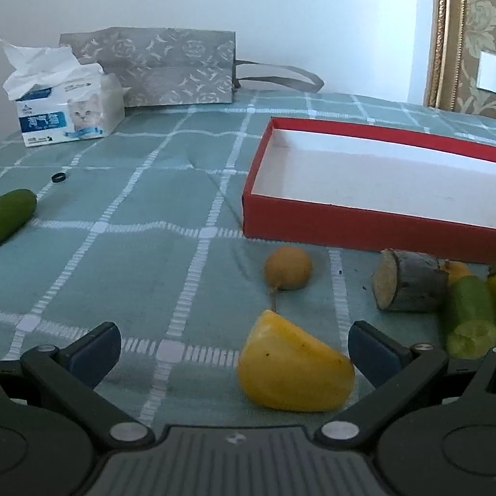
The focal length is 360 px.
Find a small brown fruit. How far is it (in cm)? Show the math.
Location: (288, 267)
Edge pixels: (264, 268), (312, 268)
Apparent size = 312 − 264 = 48 px
Actual size ≈ 2.8 cm
Distance from the camera = focal length × actual size ÷ apparent size = 360 × 2.8 ÷ 48 = 21.0 cm
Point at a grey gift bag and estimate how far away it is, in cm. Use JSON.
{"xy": [165, 65], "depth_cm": 50.6}
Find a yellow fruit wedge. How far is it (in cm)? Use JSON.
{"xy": [288, 369], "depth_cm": 14.0}
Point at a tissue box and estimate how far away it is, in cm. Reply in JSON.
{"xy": [82, 108], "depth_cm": 40.9}
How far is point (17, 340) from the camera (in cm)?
17.3
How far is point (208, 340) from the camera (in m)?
0.18
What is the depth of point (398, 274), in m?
0.18
